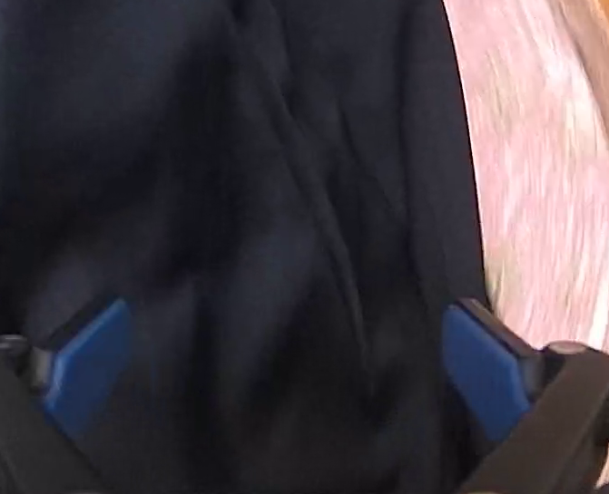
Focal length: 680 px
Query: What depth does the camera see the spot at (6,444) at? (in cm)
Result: The depth is 7 cm.
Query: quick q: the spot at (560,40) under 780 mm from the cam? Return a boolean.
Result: True
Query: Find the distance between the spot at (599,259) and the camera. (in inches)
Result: 22 in or so.
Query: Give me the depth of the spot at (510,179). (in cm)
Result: Somewhere near 42 cm.
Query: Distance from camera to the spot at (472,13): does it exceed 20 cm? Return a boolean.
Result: True
